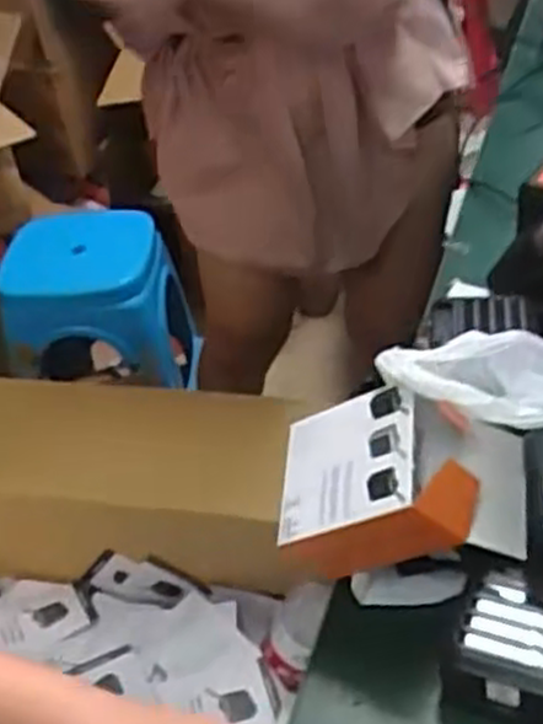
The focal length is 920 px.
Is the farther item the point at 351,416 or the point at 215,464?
the point at 215,464

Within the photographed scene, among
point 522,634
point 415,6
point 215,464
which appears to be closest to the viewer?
point 522,634

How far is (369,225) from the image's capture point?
3.832 feet

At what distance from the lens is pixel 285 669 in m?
0.824

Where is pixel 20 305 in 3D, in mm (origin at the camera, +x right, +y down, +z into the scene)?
(-441, -99, 1656)

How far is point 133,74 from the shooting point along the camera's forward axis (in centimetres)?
201.9

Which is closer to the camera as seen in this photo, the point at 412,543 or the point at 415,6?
the point at 412,543

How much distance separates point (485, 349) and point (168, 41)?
0.592m

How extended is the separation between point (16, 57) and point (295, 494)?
5.427ft

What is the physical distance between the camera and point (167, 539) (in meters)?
0.851

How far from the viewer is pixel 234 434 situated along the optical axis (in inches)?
32.99

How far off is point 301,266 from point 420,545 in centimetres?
70.6

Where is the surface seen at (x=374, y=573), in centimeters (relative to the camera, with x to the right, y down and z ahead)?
(7.2, 14.9, 64.4)

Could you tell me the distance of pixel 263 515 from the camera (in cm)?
79.1

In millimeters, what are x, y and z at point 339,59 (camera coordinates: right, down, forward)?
(70, -308, 941)

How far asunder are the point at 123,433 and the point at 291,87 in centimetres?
42.0

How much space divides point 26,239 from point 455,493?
1.434 metres

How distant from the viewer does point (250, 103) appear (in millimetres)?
1080

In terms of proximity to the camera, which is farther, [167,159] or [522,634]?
[167,159]

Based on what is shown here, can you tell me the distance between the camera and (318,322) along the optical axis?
2210 mm

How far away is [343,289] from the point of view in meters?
2.129

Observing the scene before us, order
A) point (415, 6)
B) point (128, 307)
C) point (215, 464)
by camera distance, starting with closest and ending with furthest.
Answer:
point (215, 464)
point (415, 6)
point (128, 307)

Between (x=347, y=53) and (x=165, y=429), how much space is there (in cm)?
41.8
